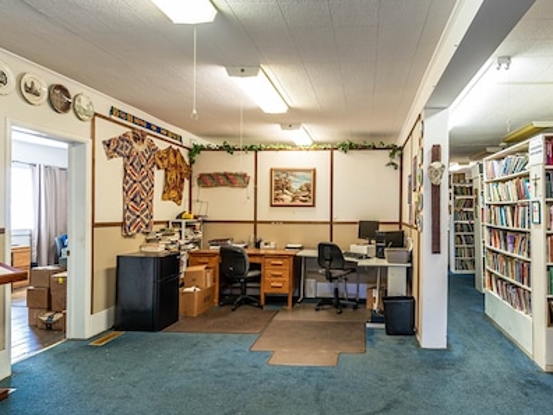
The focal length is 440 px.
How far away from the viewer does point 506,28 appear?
2333 mm

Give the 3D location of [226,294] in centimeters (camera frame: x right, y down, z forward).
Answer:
(-77, 134, 686)

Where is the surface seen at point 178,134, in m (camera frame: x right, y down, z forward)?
(-1.54, -1.14, 6.78)

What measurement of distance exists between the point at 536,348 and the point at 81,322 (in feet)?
14.5

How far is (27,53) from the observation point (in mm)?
3554

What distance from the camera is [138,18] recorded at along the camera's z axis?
2856 millimetres

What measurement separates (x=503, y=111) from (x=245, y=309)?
429cm

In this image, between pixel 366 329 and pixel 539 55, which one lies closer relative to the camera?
pixel 539 55

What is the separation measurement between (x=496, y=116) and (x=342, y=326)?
11.4 ft

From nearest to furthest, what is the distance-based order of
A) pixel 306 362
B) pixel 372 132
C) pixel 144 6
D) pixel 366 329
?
pixel 144 6, pixel 306 362, pixel 366 329, pixel 372 132

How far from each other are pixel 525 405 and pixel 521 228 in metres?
1.92

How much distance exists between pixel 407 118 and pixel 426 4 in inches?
129

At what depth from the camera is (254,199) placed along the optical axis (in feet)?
24.0

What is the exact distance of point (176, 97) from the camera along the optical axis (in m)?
4.84

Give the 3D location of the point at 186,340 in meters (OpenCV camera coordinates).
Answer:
(-0.94, 1.39, 4.63)

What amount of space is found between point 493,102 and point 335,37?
2.91 m

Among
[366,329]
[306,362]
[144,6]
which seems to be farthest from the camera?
[366,329]

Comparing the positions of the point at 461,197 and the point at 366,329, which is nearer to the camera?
the point at 366,329

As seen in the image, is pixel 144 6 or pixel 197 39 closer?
pixel 144 6

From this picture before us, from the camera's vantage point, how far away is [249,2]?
103 inches

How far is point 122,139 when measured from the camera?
5.17 metres

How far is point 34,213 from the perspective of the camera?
7.99 meters

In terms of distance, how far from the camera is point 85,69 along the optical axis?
3.93 m
